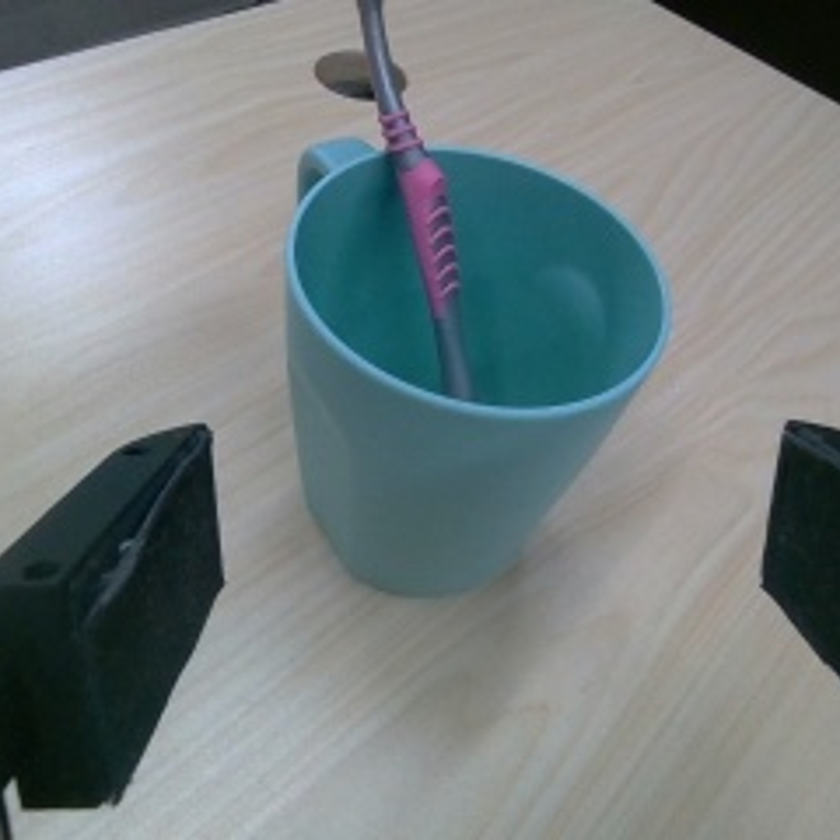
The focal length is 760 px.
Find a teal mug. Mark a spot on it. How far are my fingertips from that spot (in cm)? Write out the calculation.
Where the fingertips would meet: at (485, 470), depth ≈ 11.4 cm
Teal mug: at (439, 474), depth ≈ 16.2 cm
Ahead = object depth − fingertip depth = 16.2 − 11.4 = 4.8 cm
Right of the fingertips ≈ -0.6 cm
Down from the fingertips ≈ 0.4 cm
Total distance = √(ahead² + right² + down²) = √(4.8² + (-0.6)² + 0.4²) = 4.9 cm
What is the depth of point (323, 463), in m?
0.193
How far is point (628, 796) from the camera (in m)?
0.203
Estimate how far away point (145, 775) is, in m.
0.187
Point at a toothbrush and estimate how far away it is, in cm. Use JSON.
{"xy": [418, 169], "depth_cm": 18.3}
